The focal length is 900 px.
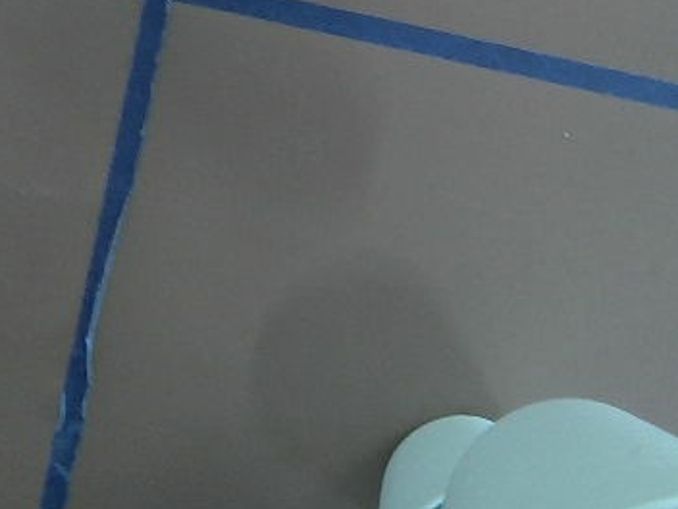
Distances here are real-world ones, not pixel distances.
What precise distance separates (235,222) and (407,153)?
66 millimetres

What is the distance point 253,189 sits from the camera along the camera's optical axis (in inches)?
12.65

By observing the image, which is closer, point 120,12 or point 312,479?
point 120,12

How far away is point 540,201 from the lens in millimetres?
325

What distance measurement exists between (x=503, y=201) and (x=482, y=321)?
1.77 inches

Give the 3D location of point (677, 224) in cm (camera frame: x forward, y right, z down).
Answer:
(32.8, 12.6, -1.1)

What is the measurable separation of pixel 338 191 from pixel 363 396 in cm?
7.6

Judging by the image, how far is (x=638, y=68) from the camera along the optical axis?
0.32 meters

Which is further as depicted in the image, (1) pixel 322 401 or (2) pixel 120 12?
(1) pixel 322 401

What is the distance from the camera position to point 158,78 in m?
0.32

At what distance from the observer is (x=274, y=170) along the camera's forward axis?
32.1 cm

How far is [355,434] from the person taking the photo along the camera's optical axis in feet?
1.10

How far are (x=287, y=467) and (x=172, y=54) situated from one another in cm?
15.5

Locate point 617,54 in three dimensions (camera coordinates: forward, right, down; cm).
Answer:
(31.8, 10.2, -7.3)

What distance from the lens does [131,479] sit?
336mm

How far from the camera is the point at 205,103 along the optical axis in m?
0.32

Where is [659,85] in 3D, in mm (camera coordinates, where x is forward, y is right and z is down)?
(320, 118, -62)

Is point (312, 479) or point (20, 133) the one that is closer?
point (20, 133)

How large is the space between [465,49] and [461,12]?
1.3 cm

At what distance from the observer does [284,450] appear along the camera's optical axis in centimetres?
33.7

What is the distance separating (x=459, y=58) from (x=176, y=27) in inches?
3.96
